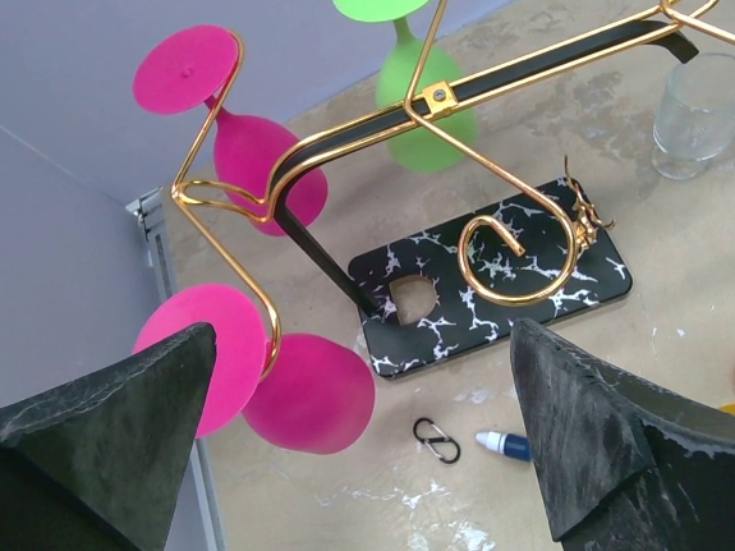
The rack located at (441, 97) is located 17.1 cm from the end effector's fingertips.
